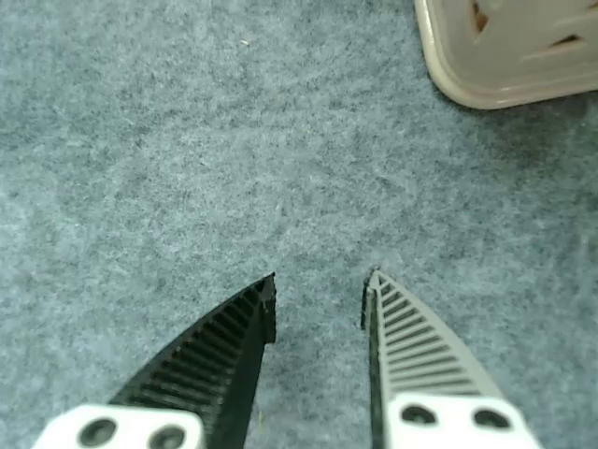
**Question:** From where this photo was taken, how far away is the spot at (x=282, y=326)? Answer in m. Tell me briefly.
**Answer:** The spot at (x=282, y=326) sits 0.127 meters from the camera.

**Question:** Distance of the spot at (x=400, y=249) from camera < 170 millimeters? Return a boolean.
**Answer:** True

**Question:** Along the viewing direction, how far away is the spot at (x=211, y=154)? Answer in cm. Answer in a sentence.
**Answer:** The z-distance from the camera to the spot at (x=211, y=154) is 13.3 centimeters.

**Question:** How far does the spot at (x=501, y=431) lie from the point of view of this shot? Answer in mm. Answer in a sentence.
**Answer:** Along the camera's viewing axis, the spot at (x=501, y=431) is 72 millimeters out.

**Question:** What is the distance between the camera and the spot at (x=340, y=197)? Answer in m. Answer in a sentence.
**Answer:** Seen from the camera, the spot at (x=340, y=197) lies at a depth of 0.127 meters.

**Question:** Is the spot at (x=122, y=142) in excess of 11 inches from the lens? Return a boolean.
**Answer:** False

